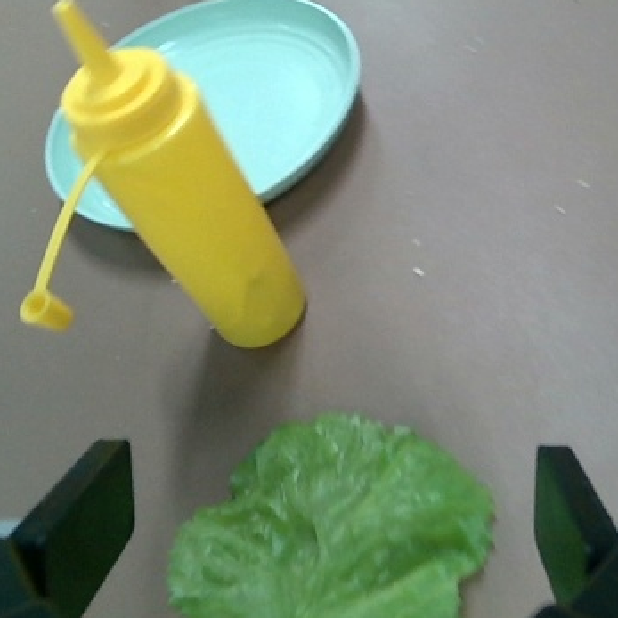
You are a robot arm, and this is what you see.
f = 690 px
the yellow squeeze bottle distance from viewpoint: 23 centimetres
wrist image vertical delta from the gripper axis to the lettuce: 7 centimetres down
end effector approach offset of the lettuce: 9 centimetres
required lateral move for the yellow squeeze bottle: Left
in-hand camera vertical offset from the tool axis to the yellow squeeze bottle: 8 centimetres up
